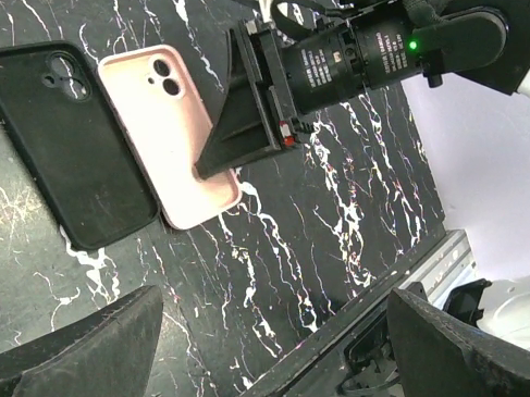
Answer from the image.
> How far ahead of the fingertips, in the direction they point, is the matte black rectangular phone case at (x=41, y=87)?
roughly 20.5 cm
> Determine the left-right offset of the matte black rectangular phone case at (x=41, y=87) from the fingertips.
left 17.3 cm
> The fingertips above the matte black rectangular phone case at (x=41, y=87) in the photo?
no
